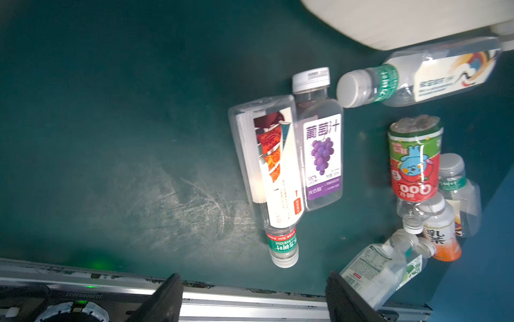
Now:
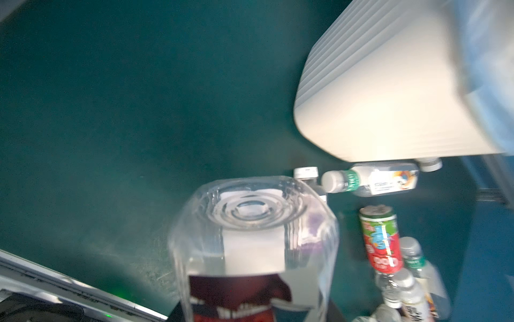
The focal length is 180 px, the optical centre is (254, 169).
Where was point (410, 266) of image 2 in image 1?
[444, 188]
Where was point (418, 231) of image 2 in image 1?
[463, 142]
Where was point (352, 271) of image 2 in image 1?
[370, 200]
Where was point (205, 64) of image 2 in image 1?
out of view
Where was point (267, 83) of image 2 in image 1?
out of view
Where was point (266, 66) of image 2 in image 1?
out of view
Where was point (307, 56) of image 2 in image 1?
out of view
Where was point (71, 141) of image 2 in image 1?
out of view
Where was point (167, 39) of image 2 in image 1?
out of view
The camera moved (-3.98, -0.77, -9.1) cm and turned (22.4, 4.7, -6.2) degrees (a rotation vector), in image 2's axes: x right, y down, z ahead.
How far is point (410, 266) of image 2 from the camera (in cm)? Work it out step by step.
Same point in image 1: (444, 188)
Lens distortion: small, but non-square pixels can throw off triangulation
Depth by eye ≈ 42.2 cm
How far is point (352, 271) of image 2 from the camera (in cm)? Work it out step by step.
Same point in image 1: (370, 200)
Lens distortion: small, but non-square pixels can throw off triangulation
Depth by eye ≈ 38.3 cm
